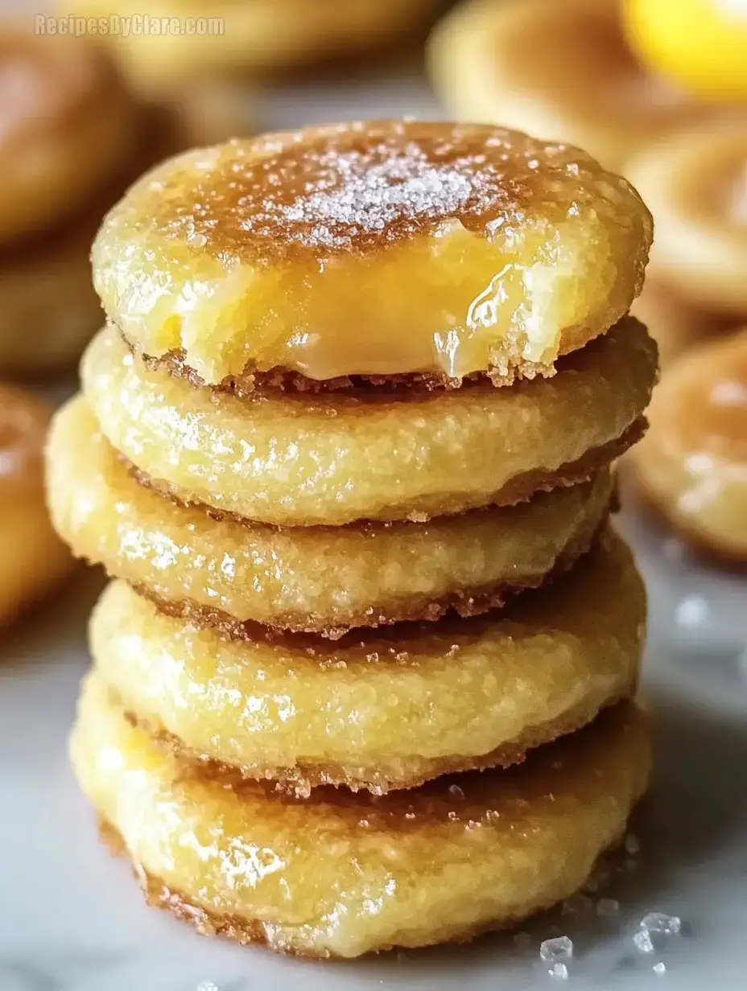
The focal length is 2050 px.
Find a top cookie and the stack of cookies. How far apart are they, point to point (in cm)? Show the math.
Top cookie: at (375, 252), depth ≈ 22.4 cm
Stack of cookies: at (364, 531), depth ≈ 22.9 cm
Gap in the image plane ≈ 3.1 cm
Depth gap = 22.9 - 22.4 = 0.5 cm
Distance = √(gap in the image plane² + depth gap²) = √(3.1² + 0.5²) = 3.1 cm
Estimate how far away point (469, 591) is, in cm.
23.1
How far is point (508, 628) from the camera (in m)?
0.236
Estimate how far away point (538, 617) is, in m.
0.239
